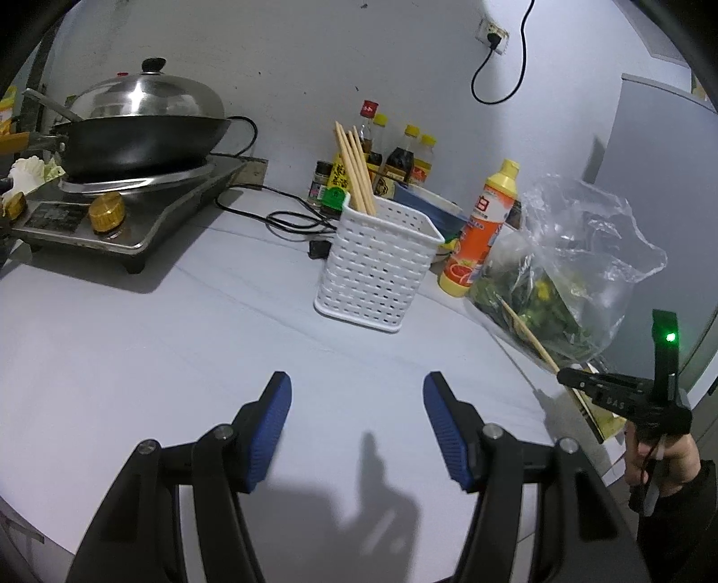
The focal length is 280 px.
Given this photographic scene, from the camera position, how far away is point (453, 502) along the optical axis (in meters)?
0.156

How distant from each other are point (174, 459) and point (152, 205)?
0.858 ft

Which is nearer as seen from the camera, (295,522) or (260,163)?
(295,522)

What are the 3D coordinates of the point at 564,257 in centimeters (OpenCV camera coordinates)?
(24.0, -5.6, 24.7)

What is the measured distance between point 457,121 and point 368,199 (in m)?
0.503

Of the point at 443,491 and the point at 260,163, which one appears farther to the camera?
the point at 260,163

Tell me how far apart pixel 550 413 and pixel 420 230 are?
0.289 meters

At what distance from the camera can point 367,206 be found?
0.283 metres

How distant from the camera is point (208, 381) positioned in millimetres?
180

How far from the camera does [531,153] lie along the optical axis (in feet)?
1.983

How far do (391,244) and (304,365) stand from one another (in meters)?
0.130

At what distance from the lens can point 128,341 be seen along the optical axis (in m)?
0.172

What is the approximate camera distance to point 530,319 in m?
0.357

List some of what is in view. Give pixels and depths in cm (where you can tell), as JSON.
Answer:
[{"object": "black cable", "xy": [286, 220]}, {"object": "steel lid", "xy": [150, 96]}, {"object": "chopstick", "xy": [529, 334], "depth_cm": 34.2}, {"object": "white perforated utensil basket", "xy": [379, 264], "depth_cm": 25.1}]

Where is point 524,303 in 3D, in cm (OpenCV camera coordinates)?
(25.7, -0.4, 36.2)

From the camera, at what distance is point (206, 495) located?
4.6 centimetres

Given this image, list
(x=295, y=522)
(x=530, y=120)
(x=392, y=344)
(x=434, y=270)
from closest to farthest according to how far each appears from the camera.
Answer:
(x=295, y=522)
(x=392, y=344)
(x=434, y=270)
(x=530, y=120)

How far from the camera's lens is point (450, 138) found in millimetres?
578
